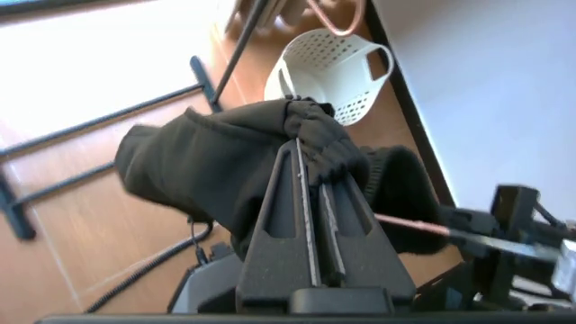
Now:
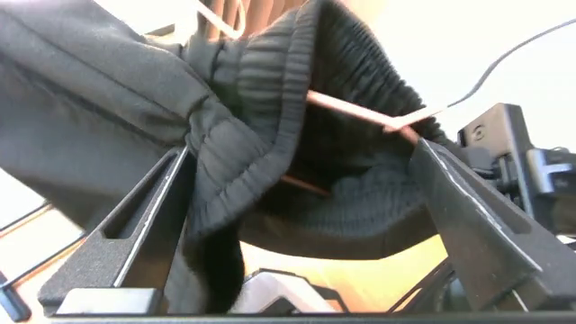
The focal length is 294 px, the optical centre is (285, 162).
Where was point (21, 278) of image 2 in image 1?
[30, 200]
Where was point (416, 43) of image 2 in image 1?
[455, 53]
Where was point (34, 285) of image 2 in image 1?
[40, 209]
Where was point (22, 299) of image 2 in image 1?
[27, 219]
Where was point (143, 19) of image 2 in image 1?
out of view
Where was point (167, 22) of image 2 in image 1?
out of view
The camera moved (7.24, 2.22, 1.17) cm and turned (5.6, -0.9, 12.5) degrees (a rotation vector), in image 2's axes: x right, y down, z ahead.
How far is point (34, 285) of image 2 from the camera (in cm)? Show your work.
In image 1: (40, 209)
Lens distortion: small
With the camera's turn undone = (40, 209) rotated by (-5.6, 0.9, -12.5) degrees = (60, 291)
Parallax in x = 60 - 34 = 26 px
Pixels from centre = 60 - 285 = -225 px
Depth = (focal length × move right - pixels from centre × move ahead) / parallax = (294 × 7.24 - (-225) × 1.17) / 26 = (2128.56 - (-263.25)) / 26 = 2391.81 / 26 = 92.0 cm
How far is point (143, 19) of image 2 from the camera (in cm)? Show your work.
In image 1: out of view, so can't triangulate
Depth ≈ 123.6 cm
